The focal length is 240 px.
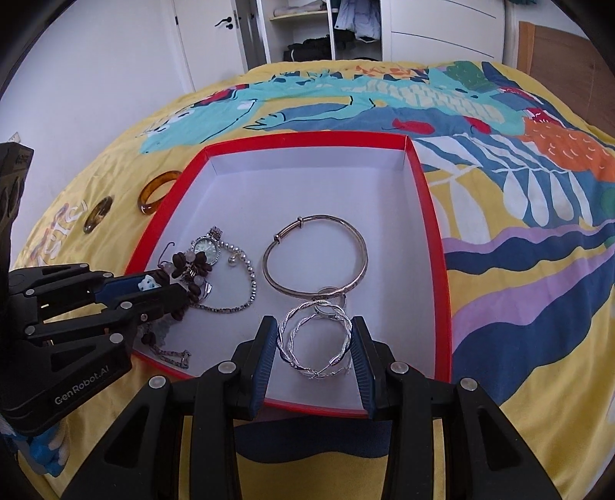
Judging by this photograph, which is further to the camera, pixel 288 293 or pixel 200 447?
pixel 288 293

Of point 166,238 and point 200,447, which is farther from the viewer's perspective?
point 166,238

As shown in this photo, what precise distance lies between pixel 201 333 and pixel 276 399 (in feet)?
0.217

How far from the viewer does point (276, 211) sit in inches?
7.52

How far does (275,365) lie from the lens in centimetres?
12.5

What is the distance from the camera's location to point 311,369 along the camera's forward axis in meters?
0.121

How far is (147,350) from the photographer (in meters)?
0.133

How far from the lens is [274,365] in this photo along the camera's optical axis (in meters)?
0.125

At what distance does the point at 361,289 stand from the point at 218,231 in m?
0.118

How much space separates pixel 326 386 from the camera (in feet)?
0.375

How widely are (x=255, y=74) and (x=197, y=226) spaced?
931 mm

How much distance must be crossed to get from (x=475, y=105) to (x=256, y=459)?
660 millimetres

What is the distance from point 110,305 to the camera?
0.090m

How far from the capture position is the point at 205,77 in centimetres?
145.8

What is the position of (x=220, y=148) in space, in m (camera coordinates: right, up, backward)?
(-0.094, 0.116, -0.208)

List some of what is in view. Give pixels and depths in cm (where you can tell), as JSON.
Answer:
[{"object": "beaded chain", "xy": [252, 282]}, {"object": "small ring", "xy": [329, 306]}, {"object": "plain silver bangle", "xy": [315, 262]}, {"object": "white-blue charm", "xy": [150, 285], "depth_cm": 12.6}, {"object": "twisted silver bangle", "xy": [315, 346]}, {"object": "amber bangle", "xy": [158, 192]}]

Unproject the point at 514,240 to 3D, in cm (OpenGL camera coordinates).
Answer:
(16.9, 1.9, -14.5)

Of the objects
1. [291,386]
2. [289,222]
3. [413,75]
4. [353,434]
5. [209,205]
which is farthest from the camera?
[413,75]
